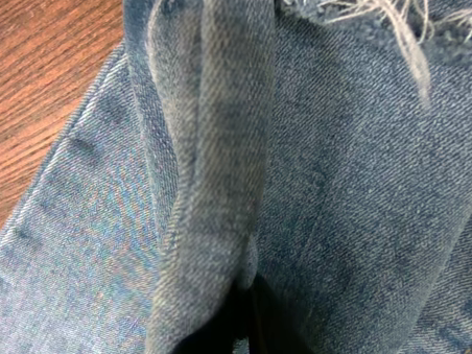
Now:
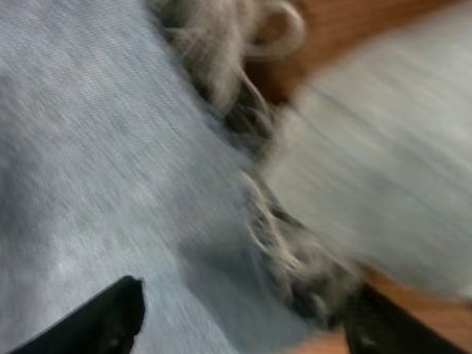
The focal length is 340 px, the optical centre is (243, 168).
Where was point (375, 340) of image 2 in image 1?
on the gripper
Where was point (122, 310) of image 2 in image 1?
on the gripper
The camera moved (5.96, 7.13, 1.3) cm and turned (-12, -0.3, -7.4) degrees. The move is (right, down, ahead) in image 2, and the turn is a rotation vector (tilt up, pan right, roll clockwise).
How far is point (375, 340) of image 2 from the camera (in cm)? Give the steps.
Match in image 1: it moves with the camera, so can't triangulate
Estimated depth ≈ 7.5 cm
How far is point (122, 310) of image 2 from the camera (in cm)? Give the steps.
Match in image 1: it moves with the camera, so can't triangulate
Estimated depth ≈ 8.0 cm
